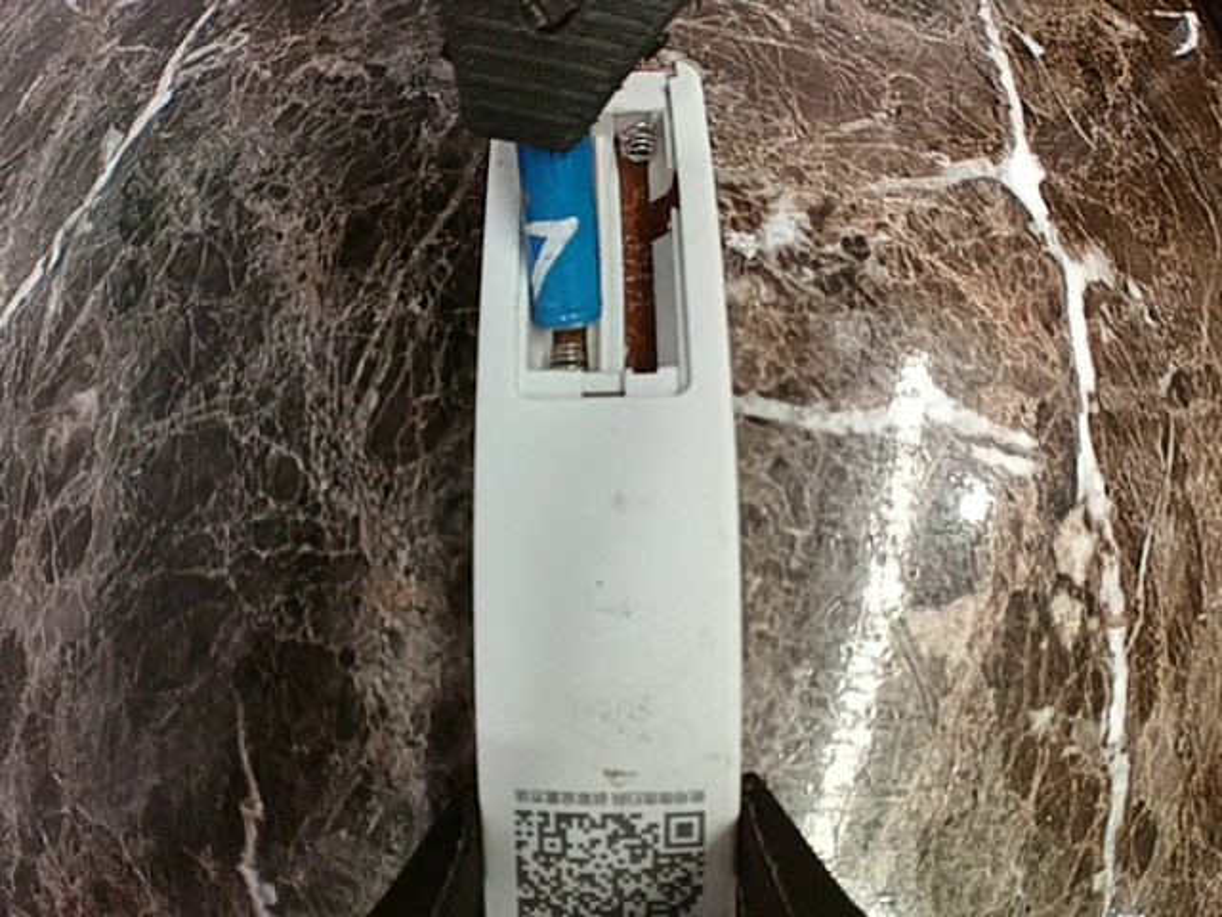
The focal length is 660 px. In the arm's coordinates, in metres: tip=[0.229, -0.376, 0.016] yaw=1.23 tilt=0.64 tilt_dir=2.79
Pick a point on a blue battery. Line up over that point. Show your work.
Blue battery: pixel (558, 180)
Going straight down, the gripper lands at: (610, 801)
Offset right in the image ≈ -0.006 m
Offset up in the image ≈ 0.089 m
Image right, in the arm's axes = (cos(yaw), sin(yaw)) = (cos(1.23), sin(1.23)) = (0.334, 0.942)
Image up, in the arm's axes = (-sin(yaw), cos(yaw)) = (-0.942, 0.334)
Move = offset right × image right + offset up × image up = -0.006 × (0.334, 0.942) + 0.089 × (-0.942, 0.334) = (-0.086, 0.024) m
New position = tip + move = (0.229, -0.376) + (-0.086, 0.024) = (0.143, -0.352) m
Distance to move = √((-0.086)² + 0.024²) = 0.089 m
Lined up to begin with (within 0.02 m)? 0.089 ≥ 0.02, so no
